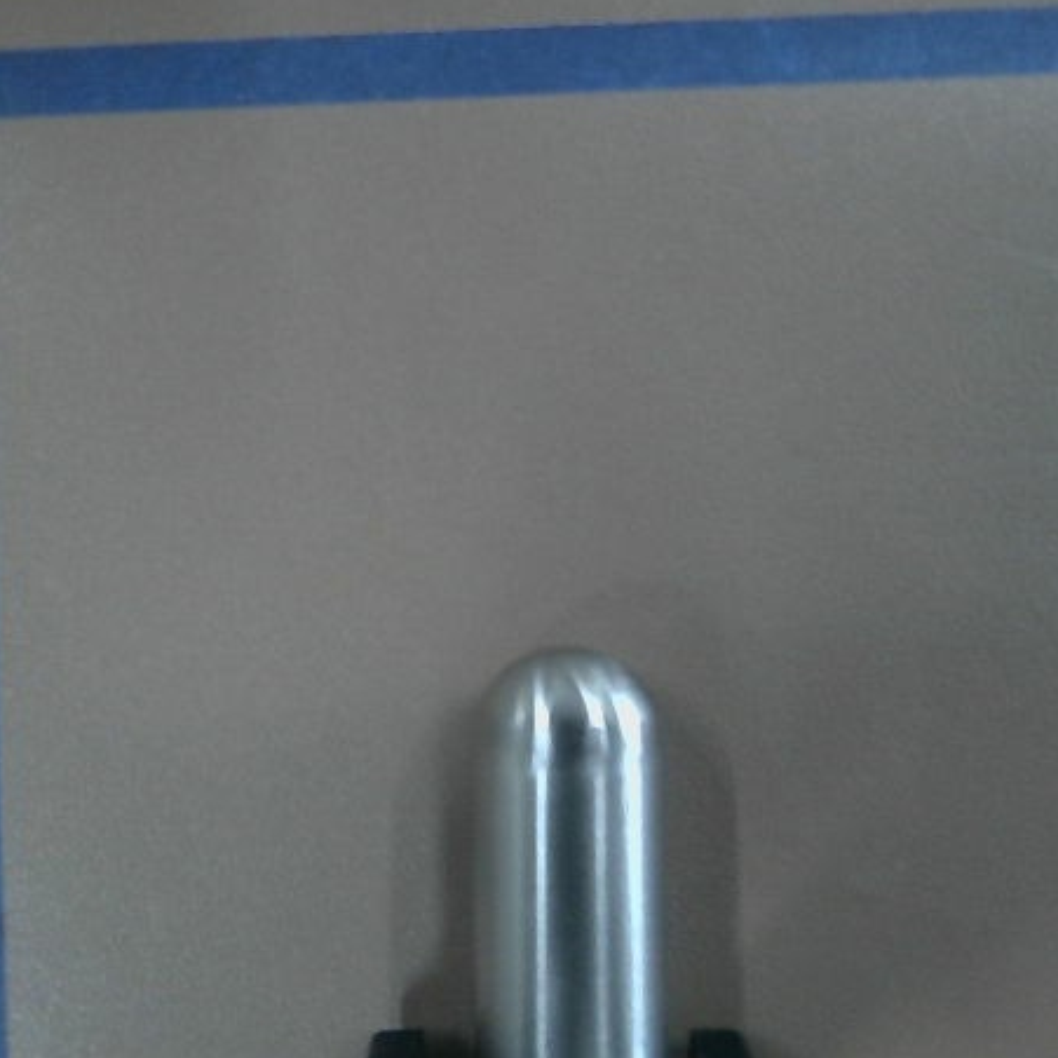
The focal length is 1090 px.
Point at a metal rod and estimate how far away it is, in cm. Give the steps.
Location: (566, 974)
Endpoints: (479, 856), (655, 856)
Span in pixels = 655 - 479 = 176 px
Physical span ~ 2.3 cm
Distance from the camera = focal length * physical span / span in pixels = 1090 * 2.3 / 176 = 14.2 cm
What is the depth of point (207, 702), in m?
0.154
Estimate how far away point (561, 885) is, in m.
0.139
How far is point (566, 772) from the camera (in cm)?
14.1
